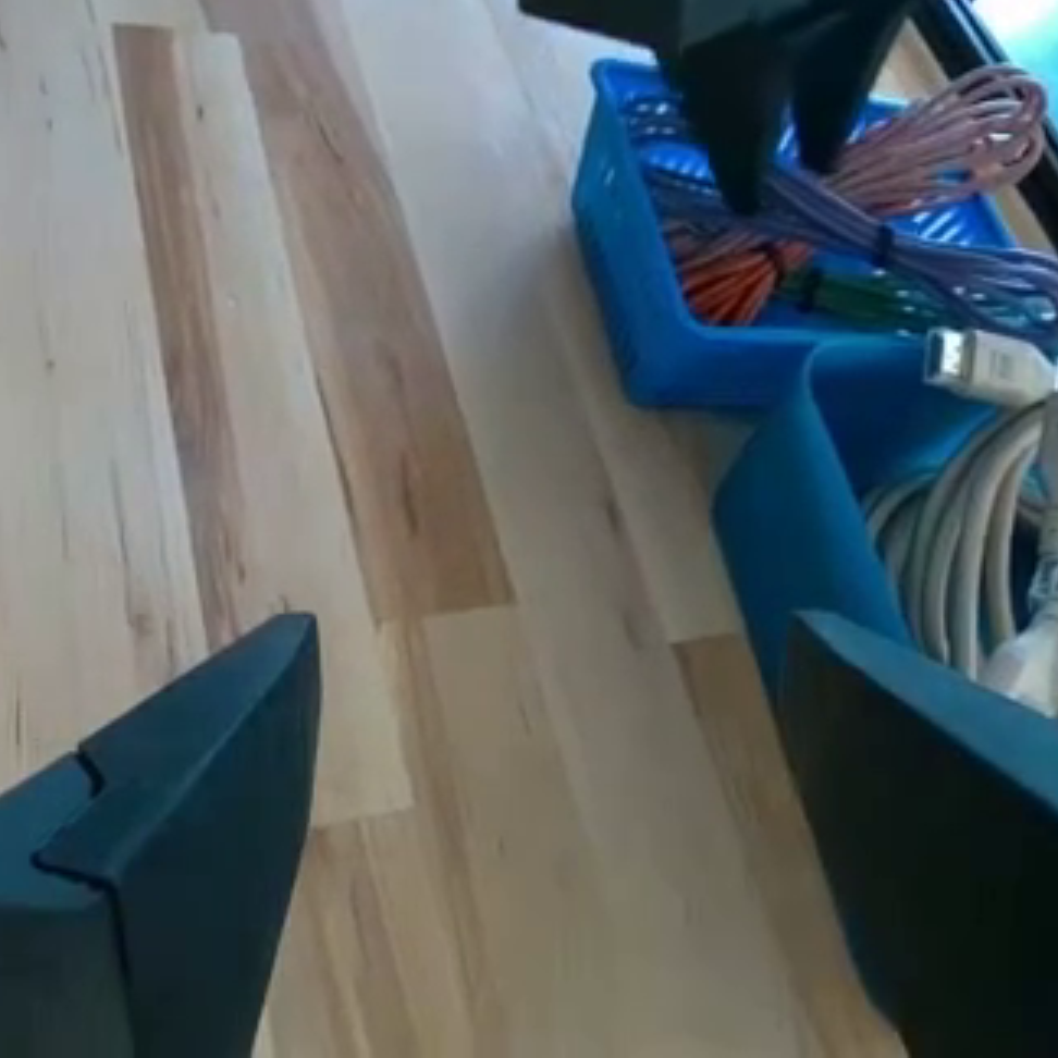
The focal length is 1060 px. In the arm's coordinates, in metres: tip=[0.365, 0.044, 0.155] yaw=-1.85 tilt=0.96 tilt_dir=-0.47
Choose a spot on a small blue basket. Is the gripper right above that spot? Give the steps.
Small blue basket: at (697, 367)
Where the gripper would land: (326, 925)
Gap right in the image ~ 0.097 m
Gap up in the image ~ 0.162 m
Image right, in the arm's axes = (cos(yaw), sin(yaw)) = (cos(-1.85), sin(-1.85)) = (-0.276, -0.961)
Image up, in the arm's axes = (-sin(yaw), cos(yaw)) = (0.961, -0.276)
Move = gap right * image right + gap up * image up = 0.097 * (-0.276, -0.961) + 0.162 * (0.961, -0.276) = (0.129, -0.138) m
Goal = tip + move = (0.365, 0.044) + (0.129, -0.138) = (0.494, -0.094) m
Length of the move = sqrt(0.129**2 + (-0.138)**2) = 0.189 m
Lined up (within 0.02 m)? 0.189 >= 0.02, so no
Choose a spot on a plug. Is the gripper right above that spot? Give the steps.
Plug: at (987, 367)
Where the gripper would land: (326, 925)
Gap right in the image ~ 0.168 m
Gap up in the image ~ 0.147 m
Image right, in the arm's axes = (cos(yaw), sin(yaw)) = (cos(-1.85), sin(-1.85)) = (-0.276, -0.961)
Image up, in the arm's axes = (-sin(yaw), cos(yaw)) = (0.961, -0.276)
Move = gap right * image right + gap up * image up = 0.168 * (-0.276, -0.961) + 0.147 * (0.961, -0.276) = (0.095, -0.202) m
Goal = tip + move = (0.365, 0.044) + (0.095, -0.202) = (0.460, -0.158) m
Length of the move = sqrt(0.095**2 + (-0.202)**2) = 0.223 m
Lined up (within 0.02 m)? 0.223 >= 0.02, so no
